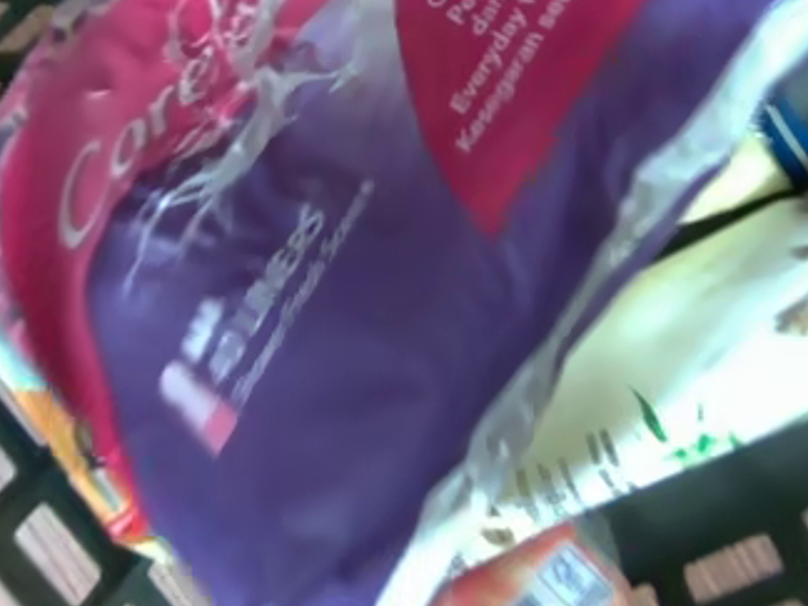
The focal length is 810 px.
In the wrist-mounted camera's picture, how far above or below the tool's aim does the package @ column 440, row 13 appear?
Up: 42 mm.

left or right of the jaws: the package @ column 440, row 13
Right.

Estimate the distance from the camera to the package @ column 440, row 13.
Approx. 122 mm.

